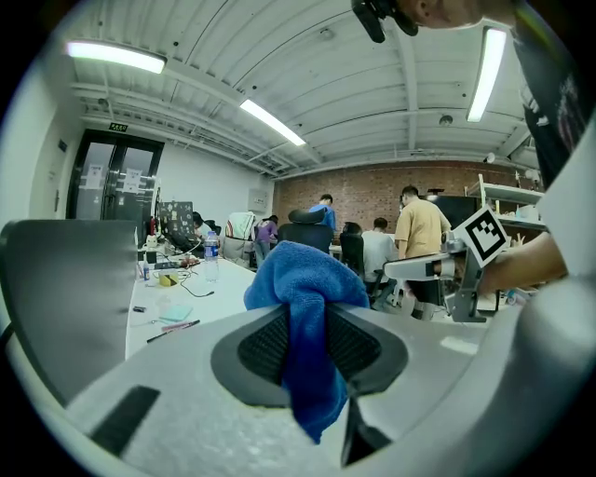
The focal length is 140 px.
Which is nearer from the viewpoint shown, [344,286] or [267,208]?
[344,286]

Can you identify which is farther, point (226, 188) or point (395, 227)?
point (226, 188)

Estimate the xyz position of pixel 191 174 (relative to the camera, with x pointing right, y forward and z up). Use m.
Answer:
(-2.335, 2.437, 1.299)

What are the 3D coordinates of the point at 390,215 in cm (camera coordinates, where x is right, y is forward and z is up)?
(168.9, 237.9, 37.0)

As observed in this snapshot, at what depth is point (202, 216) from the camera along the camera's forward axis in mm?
2751

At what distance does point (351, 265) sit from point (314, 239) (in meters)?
0.876

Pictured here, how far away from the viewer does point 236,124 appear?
6.620 feet

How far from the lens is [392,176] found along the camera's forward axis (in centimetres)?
234.8

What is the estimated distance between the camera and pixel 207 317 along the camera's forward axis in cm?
32.1

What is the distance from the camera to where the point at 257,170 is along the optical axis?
3700mm

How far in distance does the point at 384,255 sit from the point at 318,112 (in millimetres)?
2306

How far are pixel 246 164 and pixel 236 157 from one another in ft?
1.878

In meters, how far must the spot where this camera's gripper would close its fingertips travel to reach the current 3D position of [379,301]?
1.954

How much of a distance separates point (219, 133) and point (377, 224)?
303.1 centimetres

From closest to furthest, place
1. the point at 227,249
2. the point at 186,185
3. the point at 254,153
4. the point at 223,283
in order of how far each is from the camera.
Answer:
the point at 223,283 → the point at 227,249 → the point at 186,185 → the point at 254,153

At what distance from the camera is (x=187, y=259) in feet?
2.392

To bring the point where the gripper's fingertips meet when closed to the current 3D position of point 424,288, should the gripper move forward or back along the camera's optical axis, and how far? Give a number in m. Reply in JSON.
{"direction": "forward", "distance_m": 0.085}

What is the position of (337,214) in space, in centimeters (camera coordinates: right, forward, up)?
(79.4, 296.5, 44.5)

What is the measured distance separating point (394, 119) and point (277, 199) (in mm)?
3242

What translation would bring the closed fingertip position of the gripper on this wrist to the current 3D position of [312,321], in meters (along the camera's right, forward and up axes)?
(0.000, -0.026, -0.003)

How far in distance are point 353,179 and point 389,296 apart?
238.6 cm

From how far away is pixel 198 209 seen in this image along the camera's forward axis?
2.671 metres

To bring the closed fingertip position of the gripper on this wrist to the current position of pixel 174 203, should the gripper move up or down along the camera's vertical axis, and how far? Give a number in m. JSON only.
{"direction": "up", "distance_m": 0.276}

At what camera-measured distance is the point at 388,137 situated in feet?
6.758

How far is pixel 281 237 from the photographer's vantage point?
3.905 ft

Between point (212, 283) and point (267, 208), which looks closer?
point (212, 283)

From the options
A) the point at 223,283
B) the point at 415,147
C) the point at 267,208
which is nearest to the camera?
the point at 223,283
